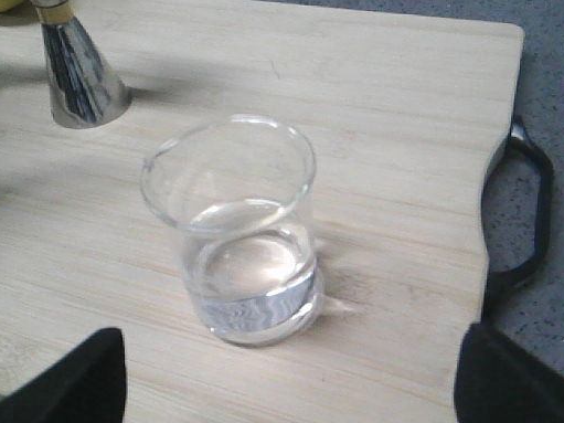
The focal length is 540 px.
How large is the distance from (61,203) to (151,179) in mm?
100

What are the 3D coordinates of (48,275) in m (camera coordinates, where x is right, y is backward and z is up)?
(-0.089, -0.210, -0.024)

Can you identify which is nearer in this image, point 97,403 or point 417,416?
point 97,403

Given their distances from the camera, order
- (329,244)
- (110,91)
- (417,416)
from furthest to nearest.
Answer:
(110,91) > (329,244) > (417,416)

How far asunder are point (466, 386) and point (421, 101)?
18.4 centimetres

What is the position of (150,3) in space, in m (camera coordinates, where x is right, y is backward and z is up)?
(-0.087, -0.367, 0.138)

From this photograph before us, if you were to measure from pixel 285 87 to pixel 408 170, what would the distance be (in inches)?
3.52

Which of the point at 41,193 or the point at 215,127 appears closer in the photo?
the point at 215,127

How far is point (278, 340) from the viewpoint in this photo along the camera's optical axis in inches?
7.00

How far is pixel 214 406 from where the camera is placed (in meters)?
0.164

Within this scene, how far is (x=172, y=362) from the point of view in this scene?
17.6 cm

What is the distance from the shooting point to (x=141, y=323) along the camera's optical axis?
0.619ft

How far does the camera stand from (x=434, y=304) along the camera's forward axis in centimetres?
18.2

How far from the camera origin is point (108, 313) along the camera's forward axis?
0.193 metres

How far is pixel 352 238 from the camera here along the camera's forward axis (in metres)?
0.206

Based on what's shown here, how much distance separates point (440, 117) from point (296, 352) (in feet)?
0.458

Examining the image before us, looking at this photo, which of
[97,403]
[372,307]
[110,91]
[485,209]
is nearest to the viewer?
[97,403]

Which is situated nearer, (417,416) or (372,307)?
(417,416)

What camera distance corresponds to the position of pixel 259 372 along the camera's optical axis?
170mm

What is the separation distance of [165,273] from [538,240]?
0.144 meters

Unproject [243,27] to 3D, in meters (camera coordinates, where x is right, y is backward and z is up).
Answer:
(-0.024, -0.334, 0.113)

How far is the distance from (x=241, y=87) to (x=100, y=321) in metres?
0.148

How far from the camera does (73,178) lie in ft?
0.819
